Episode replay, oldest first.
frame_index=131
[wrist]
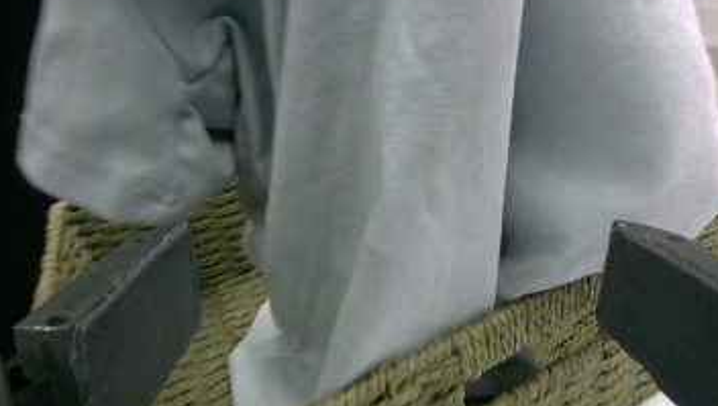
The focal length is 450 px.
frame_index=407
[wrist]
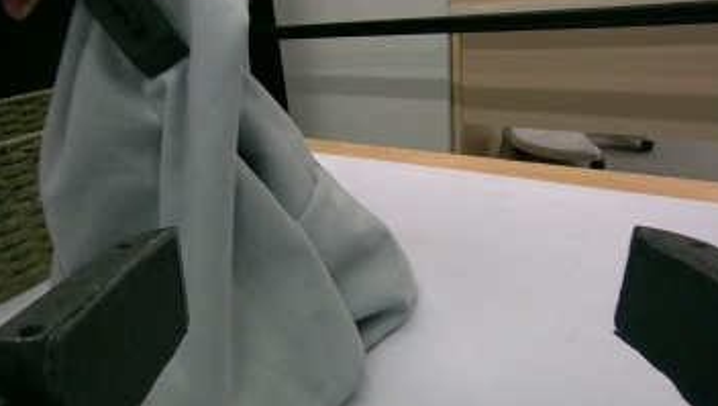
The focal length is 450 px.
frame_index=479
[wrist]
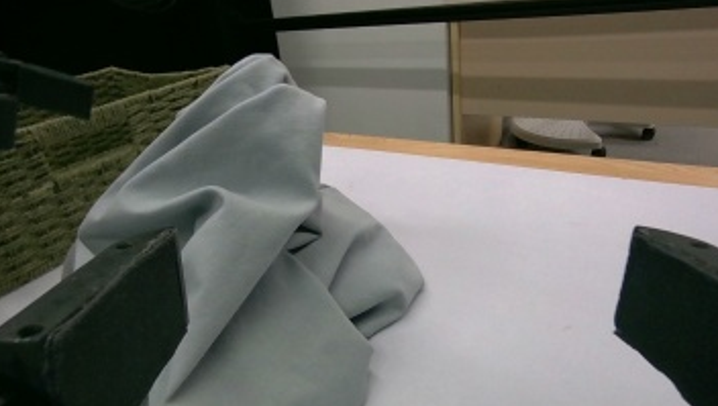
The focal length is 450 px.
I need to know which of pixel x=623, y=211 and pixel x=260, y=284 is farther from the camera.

Pixel x=623, y=211.

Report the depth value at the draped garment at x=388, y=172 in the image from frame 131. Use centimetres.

About 12.4 cm.

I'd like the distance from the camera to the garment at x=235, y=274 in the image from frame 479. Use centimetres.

About 20.3 cm.

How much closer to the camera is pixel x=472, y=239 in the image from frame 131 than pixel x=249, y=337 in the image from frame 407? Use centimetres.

7.6 cm.

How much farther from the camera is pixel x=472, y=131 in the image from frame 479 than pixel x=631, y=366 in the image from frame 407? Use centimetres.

154.3 cm.

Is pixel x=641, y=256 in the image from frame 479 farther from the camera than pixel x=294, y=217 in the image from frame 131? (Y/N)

N.

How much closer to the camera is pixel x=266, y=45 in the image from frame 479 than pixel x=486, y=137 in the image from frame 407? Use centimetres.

34.3 cm.

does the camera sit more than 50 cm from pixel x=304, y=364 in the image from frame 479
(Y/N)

N.

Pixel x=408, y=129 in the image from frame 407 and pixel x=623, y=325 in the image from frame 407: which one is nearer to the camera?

Pixel x=623, y=325 in the image from frame 407.

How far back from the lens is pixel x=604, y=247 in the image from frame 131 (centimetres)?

About 14.4 cm.

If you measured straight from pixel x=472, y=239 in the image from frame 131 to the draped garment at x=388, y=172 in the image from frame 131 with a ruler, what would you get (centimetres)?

About 3.8 cm.

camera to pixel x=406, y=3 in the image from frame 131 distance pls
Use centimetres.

About 11.1 cm.

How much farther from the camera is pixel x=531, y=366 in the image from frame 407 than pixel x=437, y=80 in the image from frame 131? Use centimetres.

13.0 cm.

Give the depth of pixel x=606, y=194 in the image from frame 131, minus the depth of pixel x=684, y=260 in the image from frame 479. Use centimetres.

6.1 cm.

